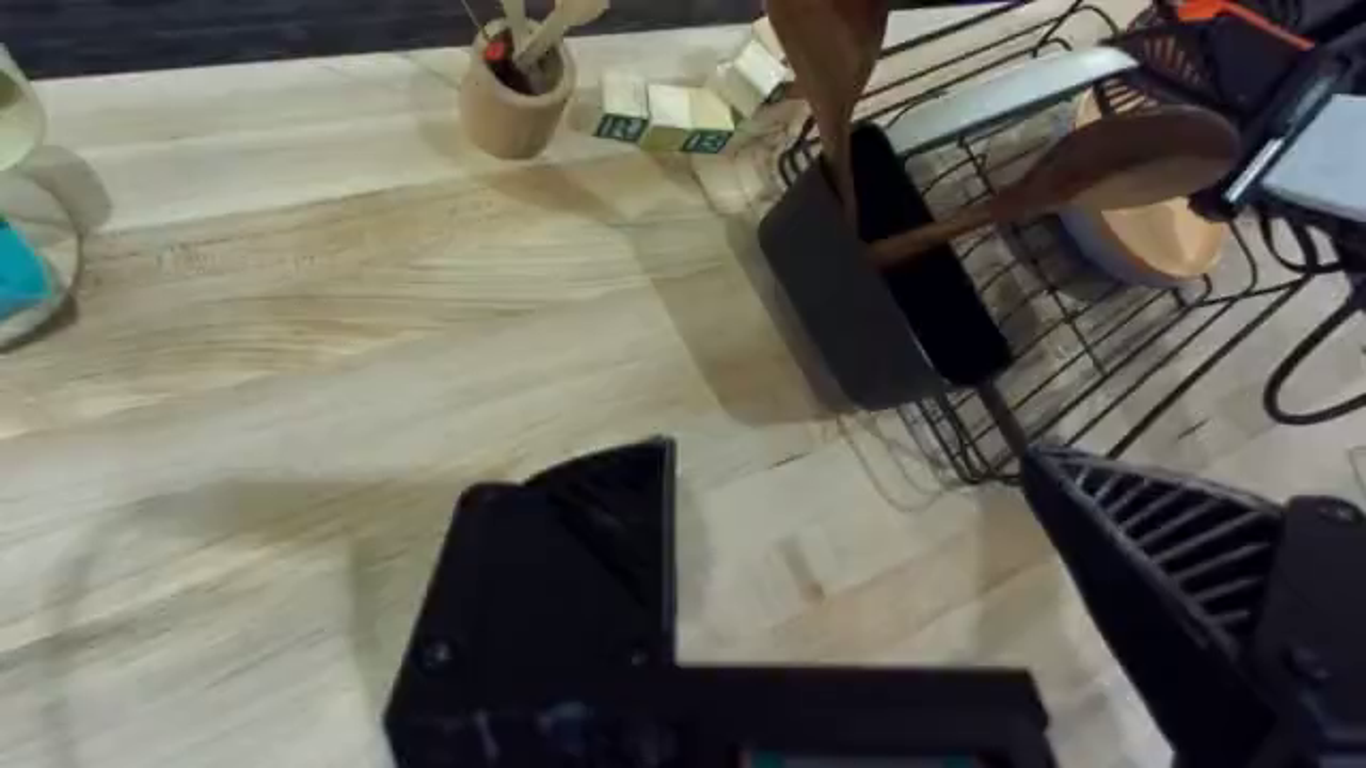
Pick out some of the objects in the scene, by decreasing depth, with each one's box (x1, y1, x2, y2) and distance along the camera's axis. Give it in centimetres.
wooden bowl: [1059, 94, 1227, 288], 64.5 cm
black wire dish rack: [779, 0, 1306, 484], 64.3 cm
wooden letter block: [640, 83, 734, 154], 51.1 cm
wooden letter block: [706, 41, 790, 119], 50.4 cm
wooden letter block: [593, 70, 651, 143], 49.3 cm
black rectangular container: [760, 126, 1012, 410], 48.3 cm
white plate: [888, 47, 1138, 154], 46.2 cm
small wooden pot: [461, 19, 576, 160], 45.2 cm
wooden spoon: [766, 0, 888, 226], 34.8 cm
wooden spoon: [871, 107, 1240, 267], 34.4 cm

